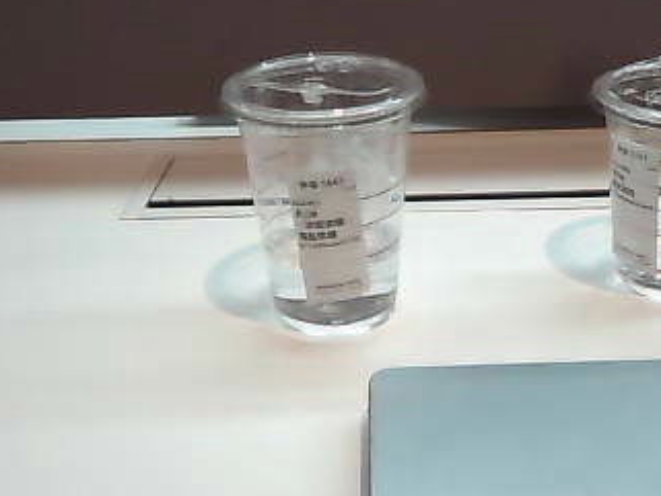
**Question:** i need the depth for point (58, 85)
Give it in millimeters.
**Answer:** 736 mm.

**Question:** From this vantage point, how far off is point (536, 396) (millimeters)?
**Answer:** 381 mm.

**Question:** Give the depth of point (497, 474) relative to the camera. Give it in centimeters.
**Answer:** 34.1 cm.

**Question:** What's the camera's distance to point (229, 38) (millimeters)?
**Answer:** 705 mm.

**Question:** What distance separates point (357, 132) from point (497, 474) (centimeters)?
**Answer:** 16.4 cm.

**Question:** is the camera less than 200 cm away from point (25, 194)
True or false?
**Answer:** True.

